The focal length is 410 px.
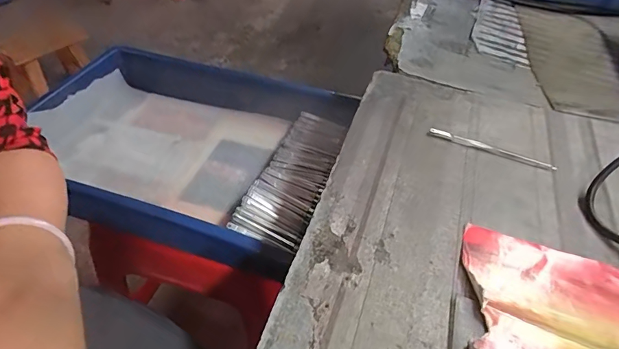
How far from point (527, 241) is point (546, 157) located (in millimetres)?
106

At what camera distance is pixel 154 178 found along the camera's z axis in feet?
1.795

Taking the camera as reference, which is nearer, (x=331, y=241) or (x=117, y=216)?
(x=331, y=241)

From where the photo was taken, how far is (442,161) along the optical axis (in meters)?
0.351

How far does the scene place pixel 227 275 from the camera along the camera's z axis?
0.474 m

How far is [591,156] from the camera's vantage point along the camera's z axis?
366mm

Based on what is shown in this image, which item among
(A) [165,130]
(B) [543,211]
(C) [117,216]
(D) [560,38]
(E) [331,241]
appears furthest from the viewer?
(A) [165,130]

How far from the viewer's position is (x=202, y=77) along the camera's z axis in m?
0.634

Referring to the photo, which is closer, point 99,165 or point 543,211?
point 543,211

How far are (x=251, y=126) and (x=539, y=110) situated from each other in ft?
1.242

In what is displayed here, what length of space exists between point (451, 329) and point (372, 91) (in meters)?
0.248

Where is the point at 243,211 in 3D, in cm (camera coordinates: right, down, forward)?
(-6.8, 3.8, 41.7)

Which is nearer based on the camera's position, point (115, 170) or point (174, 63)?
point (115, 170)

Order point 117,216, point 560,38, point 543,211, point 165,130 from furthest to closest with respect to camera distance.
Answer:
point 165,130 > point 560,38 > point 117,216 > point 543,211

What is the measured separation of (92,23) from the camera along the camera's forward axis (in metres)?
1.952

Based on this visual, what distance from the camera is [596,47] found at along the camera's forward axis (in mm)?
515

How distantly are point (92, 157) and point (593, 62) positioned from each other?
657 millimetres

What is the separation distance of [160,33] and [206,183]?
1.564m

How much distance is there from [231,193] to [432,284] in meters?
0.324

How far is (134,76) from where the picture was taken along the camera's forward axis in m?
0.649

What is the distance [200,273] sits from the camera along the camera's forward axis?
483 mm

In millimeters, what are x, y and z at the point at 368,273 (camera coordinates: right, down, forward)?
(39, 65, 268)

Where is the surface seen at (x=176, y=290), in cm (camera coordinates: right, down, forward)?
(-16.8, 14.6, 51.5)
